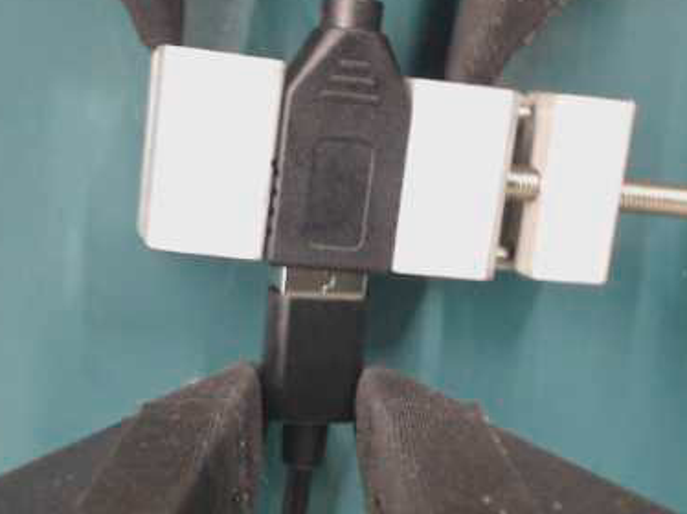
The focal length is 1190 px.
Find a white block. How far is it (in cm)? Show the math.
Position in the image: (463, 122)
Endpoints: (447, 275), (465, 85)
Span in the image = sqrt((465 - 447)^2 + (275 - 85)^2) = 191 px
True span ≈ 2.5 cm
Distance from the camera = focal length * true span / span in the image = 1190 * 2.5 / 191 = 15.6 cm
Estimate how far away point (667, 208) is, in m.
0.15
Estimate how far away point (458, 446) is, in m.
0.11
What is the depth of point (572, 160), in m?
0.14
